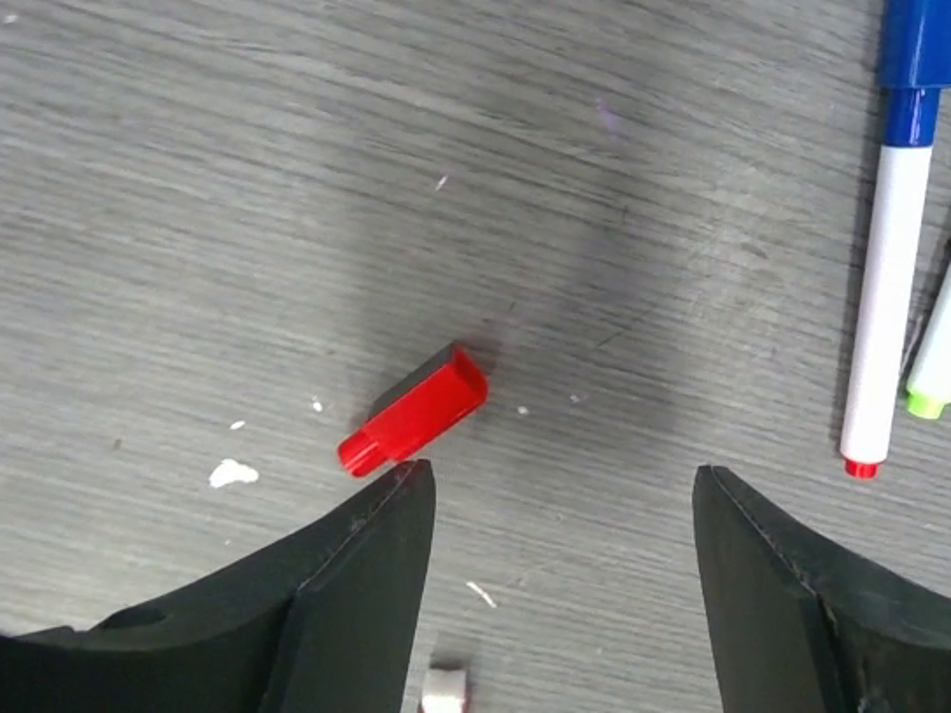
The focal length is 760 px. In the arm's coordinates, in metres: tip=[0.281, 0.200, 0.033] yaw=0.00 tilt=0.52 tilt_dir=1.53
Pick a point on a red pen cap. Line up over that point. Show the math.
Red pen cap: at (436, 396)
Going straight down, the gripper lands at: (557, 436)
Gap right in the image: about -0.024 m
Gap up in the image: about 0.013 m
Image right, in the arm's axes = (cos(yaw), sin(yaw)) = (cos(0.00), sin(0.00)) = (1.000, 0.000)
Image up, in the arm's axes = (-sin(yaw), cos(yaw)) = (0.000, 1.000)
Move = gap right * image right + gap up * image up = -0.024 * (1.000, 0.000) + 0.013 * (0.000, 1.000) = (-0.024, 0.013) m
Goal = tip + move = (0.281, 0.200) + (-0.024, 0.013) = (0.257, 0.213) m
Length of the move = sqrt((-0.024)^2 + 0.013^2) = 0.027 m
Lined up to begin with (within 0.02 m)? 0.027 >= 0.02, so no
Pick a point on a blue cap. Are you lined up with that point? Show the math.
Blue cap: at (941, 51)
Going straight down, the gripper lands at: (557, 436)
Gap right in the image: about 0.067 m
Gap up in the image: about 0.078 m
Image right, in the arm's axes = (cos(yaw), sin(yaw)) = (cos(0.00), sin(0.00)) = (1.000, 0.000)
Image up, in the arm's axes = (-sin(yaw), cos(yaw)) = (0.000, 1.000)
Move = gap right * image right + gap up * image up = 0.067 * (1.000, 0.000) + 0.078 * (0.000, 1.000) = (0.067, 0.078) m
Goal = tip + move = (0.281, 0.200) + (0.067, 0.078) = (0.348, 0.278) m
Length of the move = sqrt(0.067^2 + 0.078^2) = 0.103 m
Lined up (within 0.02 m)? 0.103 >= 0.02, so no
